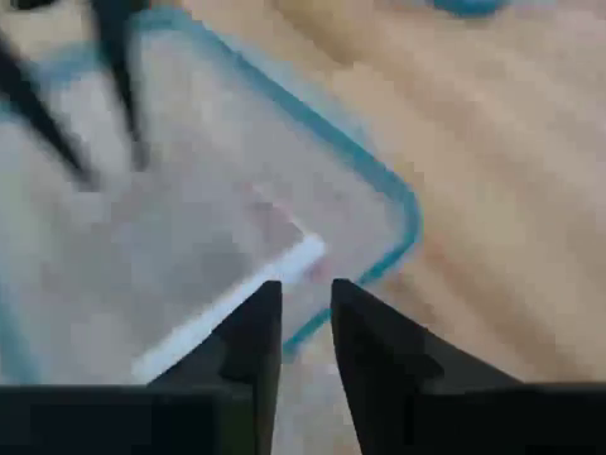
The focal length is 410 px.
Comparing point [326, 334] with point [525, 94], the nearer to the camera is point [326, 334].
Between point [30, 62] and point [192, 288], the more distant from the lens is point [30, 62].
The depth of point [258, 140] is 31.6 cm.
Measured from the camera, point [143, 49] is 37.7 cm away.
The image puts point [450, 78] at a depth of 34.0 cm.
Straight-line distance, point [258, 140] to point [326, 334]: 15.7 cm.
